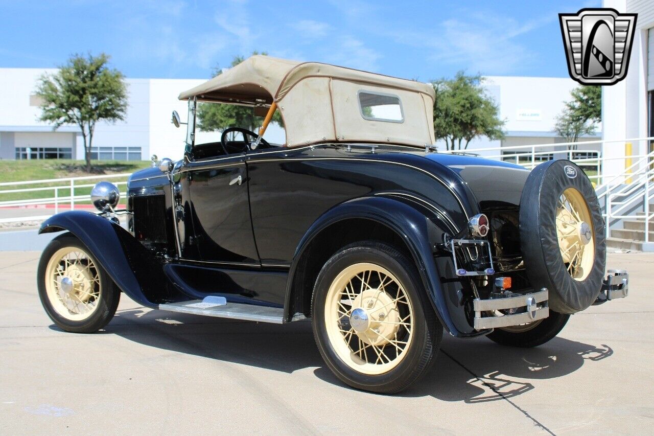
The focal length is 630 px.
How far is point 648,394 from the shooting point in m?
3.54

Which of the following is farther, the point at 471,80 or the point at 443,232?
the point at 471,80

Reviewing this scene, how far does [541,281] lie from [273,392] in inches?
63.9

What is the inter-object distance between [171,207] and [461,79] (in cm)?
3437

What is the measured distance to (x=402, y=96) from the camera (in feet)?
16.2

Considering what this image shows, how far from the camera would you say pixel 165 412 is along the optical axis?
3.26 m

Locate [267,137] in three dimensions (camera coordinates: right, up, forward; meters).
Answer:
(-0.50, 0.67, 5.23)

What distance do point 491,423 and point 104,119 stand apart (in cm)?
3687

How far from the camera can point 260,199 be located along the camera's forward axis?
423 centimetres

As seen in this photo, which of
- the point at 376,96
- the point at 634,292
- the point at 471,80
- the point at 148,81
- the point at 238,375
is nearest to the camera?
the point at 238,375

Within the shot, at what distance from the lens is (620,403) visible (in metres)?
3.38

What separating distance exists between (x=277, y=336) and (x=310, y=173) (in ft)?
5.67

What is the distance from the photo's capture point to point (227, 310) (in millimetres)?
4113

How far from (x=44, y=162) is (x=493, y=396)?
37.2m

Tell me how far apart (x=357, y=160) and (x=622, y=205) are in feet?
32.5

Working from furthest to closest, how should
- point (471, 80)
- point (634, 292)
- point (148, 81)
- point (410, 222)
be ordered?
point (148, 81), point (471, 80), point (634, 292), point (410, 222)

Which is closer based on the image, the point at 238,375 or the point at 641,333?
the point at 238,375

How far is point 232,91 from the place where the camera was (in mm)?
5156

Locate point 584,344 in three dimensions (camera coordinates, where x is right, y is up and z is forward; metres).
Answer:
(1.94, -0.96, 4.73)

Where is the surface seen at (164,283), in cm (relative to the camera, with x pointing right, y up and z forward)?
(-126, -51, 486)

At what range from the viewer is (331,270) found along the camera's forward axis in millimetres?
3576

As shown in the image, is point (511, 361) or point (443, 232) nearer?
point (443, 232)

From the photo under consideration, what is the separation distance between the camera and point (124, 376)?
12.9ft
